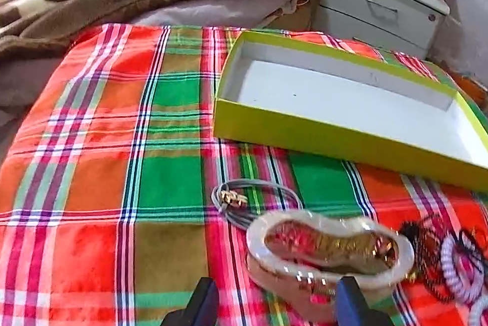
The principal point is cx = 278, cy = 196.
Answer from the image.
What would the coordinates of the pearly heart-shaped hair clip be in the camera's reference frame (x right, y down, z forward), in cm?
(0.7, 2.1, 15.8)

